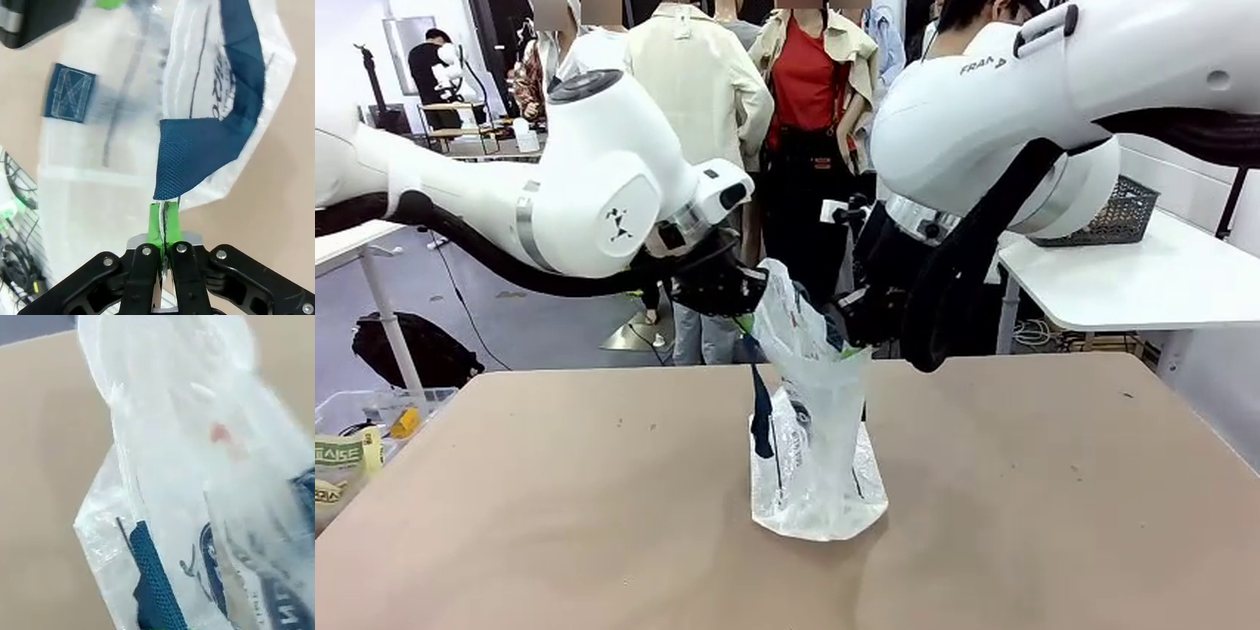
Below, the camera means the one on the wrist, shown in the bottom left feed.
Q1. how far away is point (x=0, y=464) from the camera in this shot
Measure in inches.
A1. 14.3in

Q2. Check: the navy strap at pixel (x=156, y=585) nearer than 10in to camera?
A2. yes

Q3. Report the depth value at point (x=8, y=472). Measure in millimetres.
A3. 361mm

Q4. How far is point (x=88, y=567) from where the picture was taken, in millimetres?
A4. 351mm

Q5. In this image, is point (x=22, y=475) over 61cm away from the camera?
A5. no

